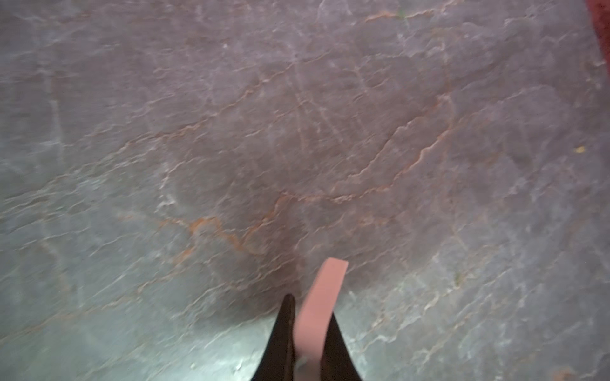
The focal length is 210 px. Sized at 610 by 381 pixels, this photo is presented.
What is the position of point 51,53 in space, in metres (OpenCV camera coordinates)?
(-0.134, -0.066, 0.114)

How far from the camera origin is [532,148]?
0.542 feet

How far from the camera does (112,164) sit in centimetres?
11.4

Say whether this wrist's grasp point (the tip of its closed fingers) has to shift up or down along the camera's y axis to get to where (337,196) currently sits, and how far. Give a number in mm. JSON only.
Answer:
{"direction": "up", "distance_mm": 44}

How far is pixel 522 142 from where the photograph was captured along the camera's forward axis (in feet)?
0.54

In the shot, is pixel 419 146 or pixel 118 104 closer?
pixel 118 104

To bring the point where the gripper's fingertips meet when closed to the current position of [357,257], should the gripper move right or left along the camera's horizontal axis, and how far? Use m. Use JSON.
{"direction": "right", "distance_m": 0.035}

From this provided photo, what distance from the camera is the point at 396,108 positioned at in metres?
0.15

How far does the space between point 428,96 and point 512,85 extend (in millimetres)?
79

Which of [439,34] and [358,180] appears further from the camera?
[439,34]

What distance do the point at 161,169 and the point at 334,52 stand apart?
128mm

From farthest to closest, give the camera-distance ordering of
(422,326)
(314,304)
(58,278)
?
(422,326) > (58,278) > (314,304)

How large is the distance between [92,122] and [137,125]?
0.02 meters

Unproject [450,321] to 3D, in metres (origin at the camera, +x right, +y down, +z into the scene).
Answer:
(0.096, 0.082, 0.137)

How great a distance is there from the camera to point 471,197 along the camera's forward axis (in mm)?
151

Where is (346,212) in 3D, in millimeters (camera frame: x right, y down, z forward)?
(28, 16, 133)

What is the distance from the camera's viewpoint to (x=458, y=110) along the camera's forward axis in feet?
0.52

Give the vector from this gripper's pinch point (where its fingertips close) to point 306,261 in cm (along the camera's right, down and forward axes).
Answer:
(0.4, -0.9, 3.1)

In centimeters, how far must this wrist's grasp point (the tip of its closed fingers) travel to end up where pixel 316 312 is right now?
2.0

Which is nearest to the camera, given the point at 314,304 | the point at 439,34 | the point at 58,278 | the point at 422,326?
the point at 314,304

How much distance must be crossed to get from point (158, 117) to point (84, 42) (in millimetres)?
55

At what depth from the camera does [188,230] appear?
0.382 ft

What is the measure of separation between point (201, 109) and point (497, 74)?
219mm

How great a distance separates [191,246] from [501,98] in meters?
0.24

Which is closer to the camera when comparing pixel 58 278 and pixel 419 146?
pixel 58 278

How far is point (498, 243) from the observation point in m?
0.15

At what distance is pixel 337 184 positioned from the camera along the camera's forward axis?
0.441 ft
